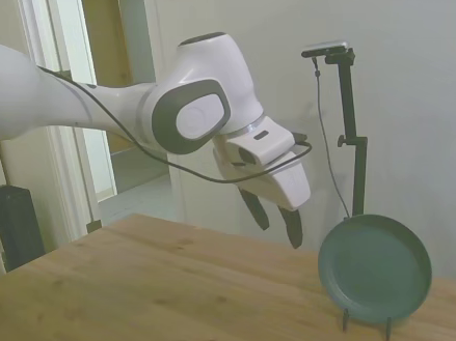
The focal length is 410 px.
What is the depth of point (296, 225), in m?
0.623
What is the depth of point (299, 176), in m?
0.548
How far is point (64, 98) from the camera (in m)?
0.532
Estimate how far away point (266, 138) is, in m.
0.550
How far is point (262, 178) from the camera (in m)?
0.587
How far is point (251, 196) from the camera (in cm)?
69.2
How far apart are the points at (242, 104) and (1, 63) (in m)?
0.299
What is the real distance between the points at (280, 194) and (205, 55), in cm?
21.4
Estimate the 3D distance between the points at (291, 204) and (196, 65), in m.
0.224
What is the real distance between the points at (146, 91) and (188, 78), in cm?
6.2
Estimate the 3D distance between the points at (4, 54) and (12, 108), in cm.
5.4
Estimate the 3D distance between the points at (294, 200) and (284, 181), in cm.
3.2
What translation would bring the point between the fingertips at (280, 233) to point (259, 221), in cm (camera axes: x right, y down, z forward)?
-3.2, -1.8, 2.6
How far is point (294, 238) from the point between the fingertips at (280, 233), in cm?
5.2
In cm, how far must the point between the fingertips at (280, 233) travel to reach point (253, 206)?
6.3
